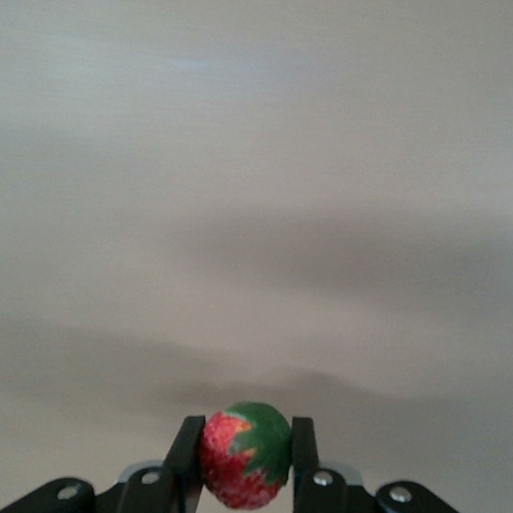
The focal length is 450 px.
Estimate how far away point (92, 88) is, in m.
0.166
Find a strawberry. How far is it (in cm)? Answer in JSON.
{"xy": [244, 455], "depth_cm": 13.4}
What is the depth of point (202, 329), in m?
0.189
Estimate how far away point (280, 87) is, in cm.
16.4
